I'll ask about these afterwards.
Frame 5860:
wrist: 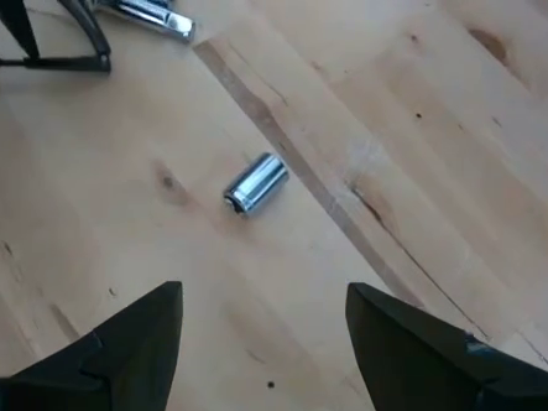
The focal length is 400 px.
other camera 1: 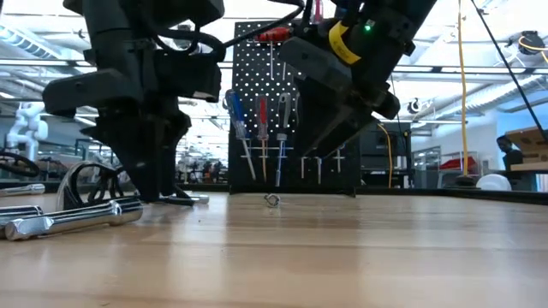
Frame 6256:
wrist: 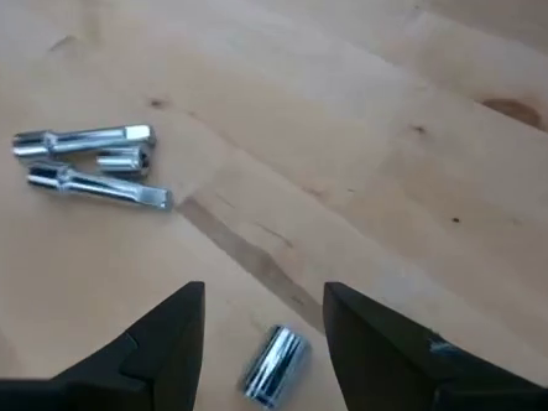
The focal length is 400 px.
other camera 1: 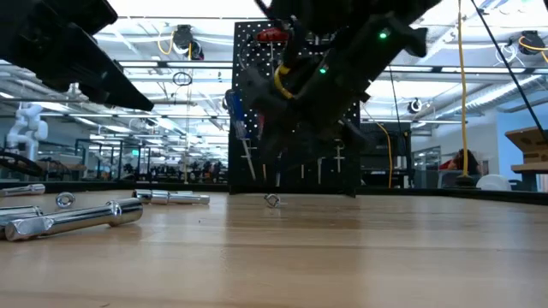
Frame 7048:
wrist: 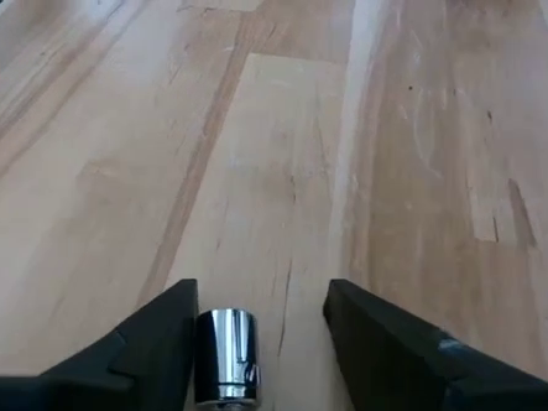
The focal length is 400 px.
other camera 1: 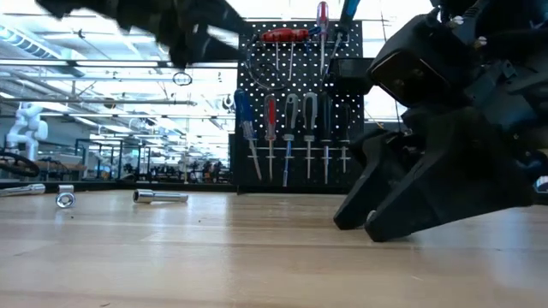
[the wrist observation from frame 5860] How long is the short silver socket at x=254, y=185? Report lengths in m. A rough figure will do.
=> 0.03 m
